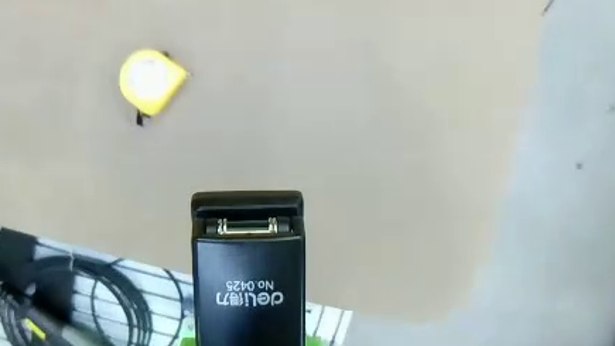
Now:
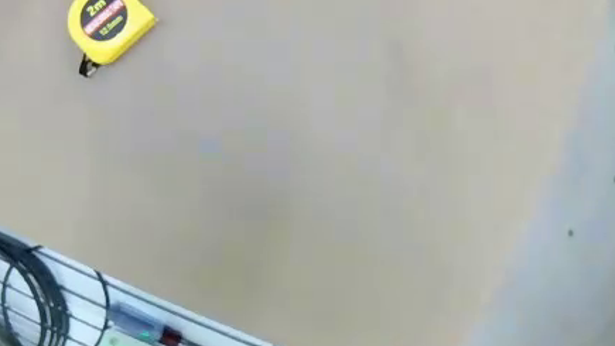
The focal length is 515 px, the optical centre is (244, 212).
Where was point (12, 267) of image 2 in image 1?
[96, 282]
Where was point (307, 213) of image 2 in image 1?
[330, 200]
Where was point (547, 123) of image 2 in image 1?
[508, 96]
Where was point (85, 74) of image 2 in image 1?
[141, 124]
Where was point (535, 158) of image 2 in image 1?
[502, 126]
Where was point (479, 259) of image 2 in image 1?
[470, 212]
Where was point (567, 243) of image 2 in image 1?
[575, 177]
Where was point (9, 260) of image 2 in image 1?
[93, 276]
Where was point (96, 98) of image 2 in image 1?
[154, 141]
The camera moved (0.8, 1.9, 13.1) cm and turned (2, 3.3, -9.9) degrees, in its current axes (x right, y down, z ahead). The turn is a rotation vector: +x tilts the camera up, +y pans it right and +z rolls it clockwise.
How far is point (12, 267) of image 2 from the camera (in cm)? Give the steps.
Match in image 1: (96, 282)
Lens distortion: too large to triangulate
Depth by eye ≈ 58.1 cm
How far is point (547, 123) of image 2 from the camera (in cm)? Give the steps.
Match in image 1: (508, 96)
Lens distortion: too large to triangulate
Depth by eye ≈ 40.6 cm
